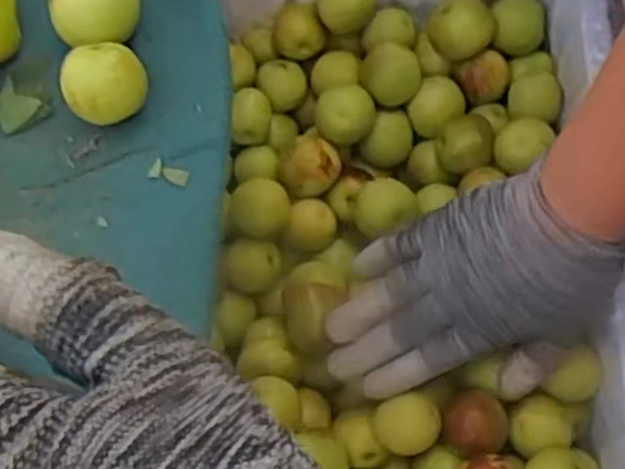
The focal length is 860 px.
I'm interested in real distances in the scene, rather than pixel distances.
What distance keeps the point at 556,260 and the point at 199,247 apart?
17.5 centimetres

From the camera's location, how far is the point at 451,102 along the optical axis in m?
0.565

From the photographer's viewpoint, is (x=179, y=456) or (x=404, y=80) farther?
(x=404, y=80)

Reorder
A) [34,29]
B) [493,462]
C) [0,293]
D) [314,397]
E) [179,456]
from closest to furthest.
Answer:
[179,456] → [0,293] → [34,29] → [493,462] → [314,397]

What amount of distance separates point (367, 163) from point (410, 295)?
141 millimetres

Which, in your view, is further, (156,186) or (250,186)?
(250,186)

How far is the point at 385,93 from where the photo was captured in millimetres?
560

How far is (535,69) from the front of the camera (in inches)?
22.54

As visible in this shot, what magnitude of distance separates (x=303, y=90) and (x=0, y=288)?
17.19 inches

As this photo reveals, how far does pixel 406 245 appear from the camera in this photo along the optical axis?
0.482 m

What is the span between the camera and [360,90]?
55.1cm

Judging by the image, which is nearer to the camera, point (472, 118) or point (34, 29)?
point (34, 29)

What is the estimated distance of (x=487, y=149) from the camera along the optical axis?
54.5cm

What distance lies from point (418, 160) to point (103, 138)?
0.868 ft

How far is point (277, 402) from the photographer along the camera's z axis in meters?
0.471

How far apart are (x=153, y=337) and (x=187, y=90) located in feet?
0.740

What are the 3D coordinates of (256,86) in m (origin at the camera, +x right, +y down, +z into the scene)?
(-0.038, -0.100, 0.586)

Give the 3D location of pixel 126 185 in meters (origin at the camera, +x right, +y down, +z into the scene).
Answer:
(-0.079, -0.021, 0.365)

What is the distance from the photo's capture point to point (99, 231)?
1.179ft

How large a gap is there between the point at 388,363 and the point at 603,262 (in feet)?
0.410

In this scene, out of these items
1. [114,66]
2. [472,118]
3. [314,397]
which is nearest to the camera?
[114,66]

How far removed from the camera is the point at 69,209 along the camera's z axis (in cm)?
36.2

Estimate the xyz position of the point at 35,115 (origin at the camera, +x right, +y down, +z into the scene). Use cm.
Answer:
(-12.2, -5.3, 37.8)
